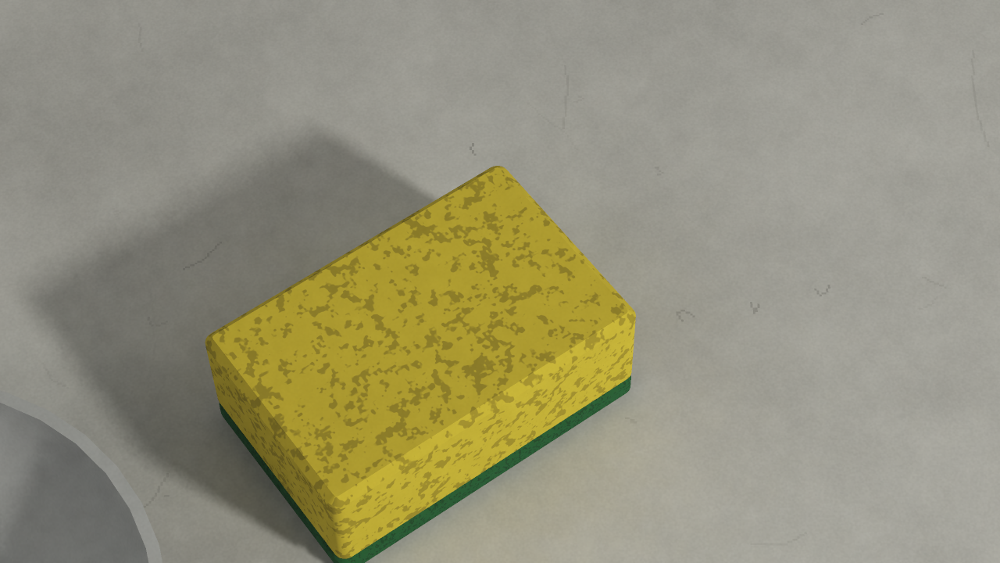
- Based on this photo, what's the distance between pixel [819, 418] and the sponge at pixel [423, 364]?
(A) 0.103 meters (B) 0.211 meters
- (A)
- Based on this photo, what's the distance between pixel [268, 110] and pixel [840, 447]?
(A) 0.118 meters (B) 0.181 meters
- (B)
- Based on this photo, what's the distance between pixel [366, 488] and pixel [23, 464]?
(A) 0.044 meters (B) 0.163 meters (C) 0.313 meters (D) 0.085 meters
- (D)
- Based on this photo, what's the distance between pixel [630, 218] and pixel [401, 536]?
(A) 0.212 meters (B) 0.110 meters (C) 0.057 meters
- (B)
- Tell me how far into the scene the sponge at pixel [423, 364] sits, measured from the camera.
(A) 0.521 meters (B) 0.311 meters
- (A)
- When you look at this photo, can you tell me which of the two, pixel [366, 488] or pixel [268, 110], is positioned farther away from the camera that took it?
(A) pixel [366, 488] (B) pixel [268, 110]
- (B)
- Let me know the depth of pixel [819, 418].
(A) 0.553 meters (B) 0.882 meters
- (A)
